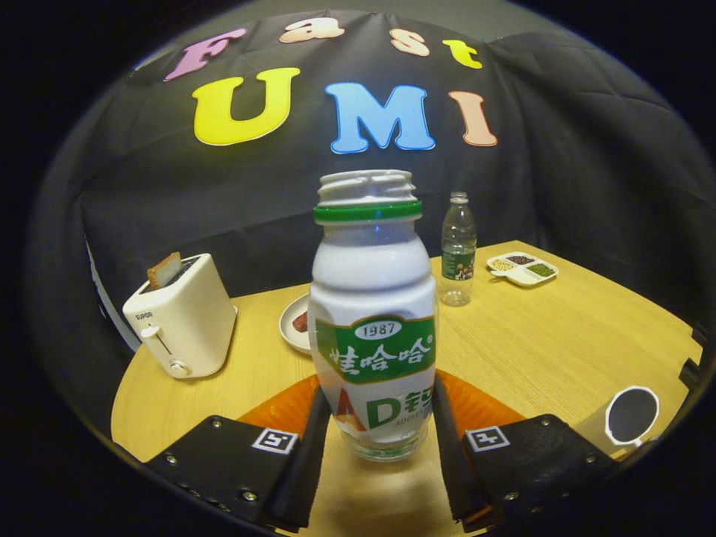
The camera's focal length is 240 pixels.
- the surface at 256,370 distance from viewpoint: 12.4 in
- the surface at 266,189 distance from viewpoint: 22.6 in
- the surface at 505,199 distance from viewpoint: 30.6 in
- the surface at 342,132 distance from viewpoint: 22.2 in
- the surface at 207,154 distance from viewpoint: 18.9 in
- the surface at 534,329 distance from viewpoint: 11.5 in
